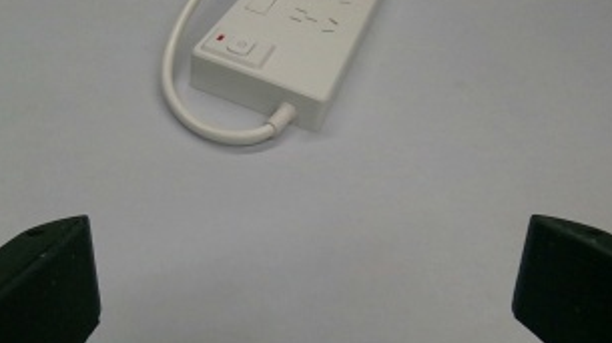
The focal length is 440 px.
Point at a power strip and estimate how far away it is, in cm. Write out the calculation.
Pixel: (271, 57)
Edges: (227, 13), (349, 59)
Size in the image = sqrt((349 - 227)**2 + (59 - 13)**2) = 130 px
Actual size ~ 8.5 cm
Distance = focal length * actual size / size in the image = 440 * 8.5 / 130 = 28.8 cm
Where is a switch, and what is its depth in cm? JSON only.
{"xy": [263, 5], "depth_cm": 29.4}
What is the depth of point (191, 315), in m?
0.188
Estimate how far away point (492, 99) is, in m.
0.317
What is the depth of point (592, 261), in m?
0.076
